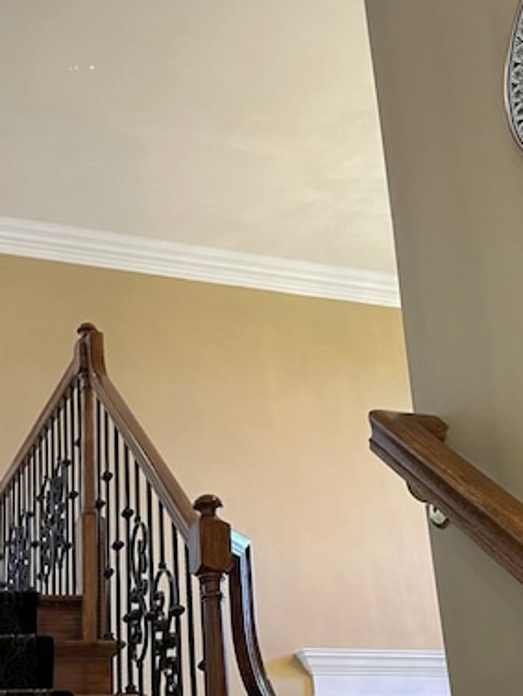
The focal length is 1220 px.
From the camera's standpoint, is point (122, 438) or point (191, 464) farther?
point (191, 464)

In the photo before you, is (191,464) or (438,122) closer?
(438,122)

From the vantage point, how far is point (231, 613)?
3.16m

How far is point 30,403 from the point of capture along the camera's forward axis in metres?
6.22

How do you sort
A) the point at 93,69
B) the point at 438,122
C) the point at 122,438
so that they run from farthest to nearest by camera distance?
the point at 93,69 → the point at 122,438 → the point at 438,122

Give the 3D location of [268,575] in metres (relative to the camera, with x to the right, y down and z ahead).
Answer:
(0.04, 1.20, 6.36)

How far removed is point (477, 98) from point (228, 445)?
477 centimetres

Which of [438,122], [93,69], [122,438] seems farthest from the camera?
[93,69]

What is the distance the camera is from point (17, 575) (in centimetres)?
541

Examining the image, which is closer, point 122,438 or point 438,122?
point 438,122

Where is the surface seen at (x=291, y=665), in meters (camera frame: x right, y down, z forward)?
(0.15, 1.63, 6.14)

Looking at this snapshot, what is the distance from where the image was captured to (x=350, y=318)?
7.31m

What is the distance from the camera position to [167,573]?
353cm

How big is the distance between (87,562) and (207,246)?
10.3 feet

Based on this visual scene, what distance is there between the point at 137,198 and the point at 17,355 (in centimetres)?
102

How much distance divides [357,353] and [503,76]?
5358mm

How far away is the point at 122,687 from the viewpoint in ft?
12.9

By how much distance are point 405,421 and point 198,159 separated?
437 cm

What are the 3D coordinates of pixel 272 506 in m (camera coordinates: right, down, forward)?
(0.06, 0.86, 6.54)

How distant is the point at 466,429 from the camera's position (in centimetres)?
188

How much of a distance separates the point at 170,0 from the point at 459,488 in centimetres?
375

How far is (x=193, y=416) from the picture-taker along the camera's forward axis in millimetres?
6599

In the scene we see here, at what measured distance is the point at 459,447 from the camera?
188 cm
